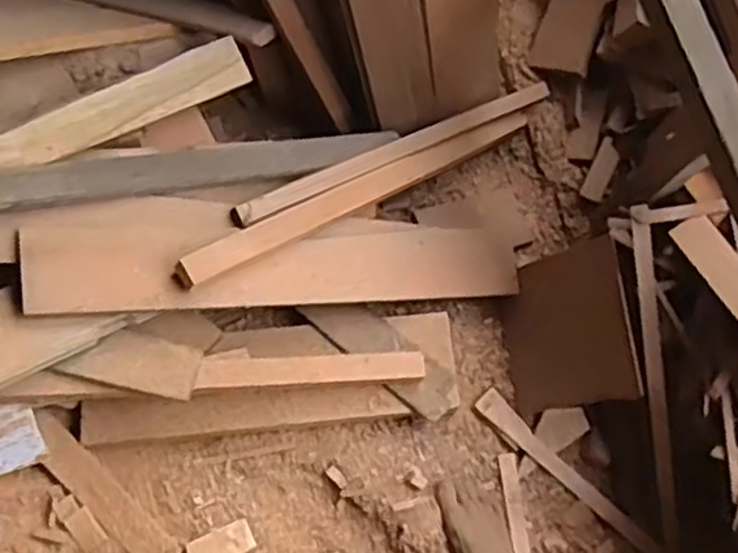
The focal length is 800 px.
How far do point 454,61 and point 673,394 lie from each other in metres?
0.62

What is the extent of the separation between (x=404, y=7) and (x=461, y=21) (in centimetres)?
12.8

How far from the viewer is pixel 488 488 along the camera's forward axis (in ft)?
4.08

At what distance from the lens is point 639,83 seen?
4.381ft

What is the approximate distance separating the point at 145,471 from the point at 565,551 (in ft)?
2.15

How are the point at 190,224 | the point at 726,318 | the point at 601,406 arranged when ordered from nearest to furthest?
the point at 726,318
the point at 190,224
the point at 601,406

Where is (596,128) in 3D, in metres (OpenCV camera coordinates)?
(0.402, -0.262, 1.394)

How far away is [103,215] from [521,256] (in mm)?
725

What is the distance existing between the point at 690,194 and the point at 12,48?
0.94 meters

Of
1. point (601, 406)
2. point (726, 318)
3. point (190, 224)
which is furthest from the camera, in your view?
point (601, 406)

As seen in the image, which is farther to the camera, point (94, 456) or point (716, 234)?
point (94, 456)

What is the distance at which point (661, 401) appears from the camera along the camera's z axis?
1198mm

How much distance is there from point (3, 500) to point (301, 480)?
43.5 cm

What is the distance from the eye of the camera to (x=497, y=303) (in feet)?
4.43

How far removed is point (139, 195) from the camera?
1140 millimetres

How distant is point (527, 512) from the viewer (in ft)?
4.08

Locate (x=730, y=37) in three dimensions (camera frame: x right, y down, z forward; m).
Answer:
(0.538, -0.356, 1.168)

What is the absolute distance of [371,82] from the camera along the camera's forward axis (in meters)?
1.25

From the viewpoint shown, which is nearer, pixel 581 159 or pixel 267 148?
pixel 267 148

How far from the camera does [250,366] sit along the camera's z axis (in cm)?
116.2

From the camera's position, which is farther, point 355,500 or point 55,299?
point 355,500

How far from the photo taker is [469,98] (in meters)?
1.37

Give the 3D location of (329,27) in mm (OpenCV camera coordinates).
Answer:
(-59, -379, 1213)
